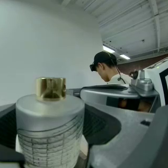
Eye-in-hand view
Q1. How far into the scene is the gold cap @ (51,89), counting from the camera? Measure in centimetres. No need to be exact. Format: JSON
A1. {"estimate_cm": 7}

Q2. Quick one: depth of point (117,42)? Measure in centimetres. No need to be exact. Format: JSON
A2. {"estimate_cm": 324}

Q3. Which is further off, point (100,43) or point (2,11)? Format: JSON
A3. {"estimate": "point (100,43)"}

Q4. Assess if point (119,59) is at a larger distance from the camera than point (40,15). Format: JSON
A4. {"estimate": true}

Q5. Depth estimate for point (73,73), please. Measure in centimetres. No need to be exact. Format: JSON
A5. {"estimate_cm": 109}

